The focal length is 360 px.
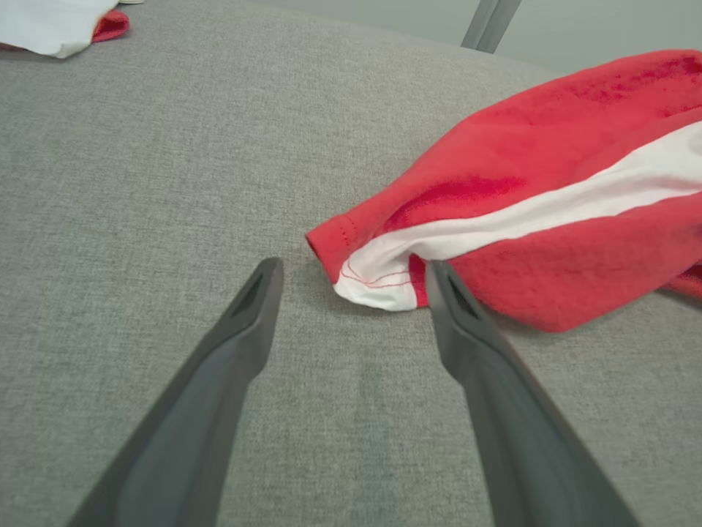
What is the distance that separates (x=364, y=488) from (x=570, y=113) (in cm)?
23.2

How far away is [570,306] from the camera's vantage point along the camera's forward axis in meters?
0.157

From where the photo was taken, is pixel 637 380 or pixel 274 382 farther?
pixel 637 380

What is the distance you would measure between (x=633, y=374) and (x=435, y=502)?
0.117 m

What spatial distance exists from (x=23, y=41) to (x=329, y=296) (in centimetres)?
23.6

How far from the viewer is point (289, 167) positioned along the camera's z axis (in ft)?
0.619

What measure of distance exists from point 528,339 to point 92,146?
0.230 metres

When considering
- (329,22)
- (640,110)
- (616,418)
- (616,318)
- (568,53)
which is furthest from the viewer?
(568,53)

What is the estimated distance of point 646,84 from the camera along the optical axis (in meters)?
0.219

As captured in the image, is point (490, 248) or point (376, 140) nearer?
point (490, 248)

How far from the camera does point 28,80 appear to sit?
0.612ft

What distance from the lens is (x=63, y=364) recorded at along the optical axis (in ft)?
0.393

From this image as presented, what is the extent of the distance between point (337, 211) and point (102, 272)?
106 millimetres

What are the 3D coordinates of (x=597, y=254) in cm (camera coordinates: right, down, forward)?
(10.6, -0.4, 15.3)

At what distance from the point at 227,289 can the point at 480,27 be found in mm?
695

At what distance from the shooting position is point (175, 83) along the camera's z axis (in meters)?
0.209

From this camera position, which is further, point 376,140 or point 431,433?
point 376,140

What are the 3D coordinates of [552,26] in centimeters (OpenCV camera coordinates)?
(36.2, -42.5, 62.0)

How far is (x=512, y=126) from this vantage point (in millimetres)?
208

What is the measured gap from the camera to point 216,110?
201 millimetres

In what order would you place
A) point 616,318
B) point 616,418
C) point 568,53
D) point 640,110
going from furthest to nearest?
point 568,53
point 640,110
point 616,318
point 616,418

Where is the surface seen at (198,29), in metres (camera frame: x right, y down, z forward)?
(-0.114, -0.176, 0.255)

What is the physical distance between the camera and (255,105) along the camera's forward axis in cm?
21.2
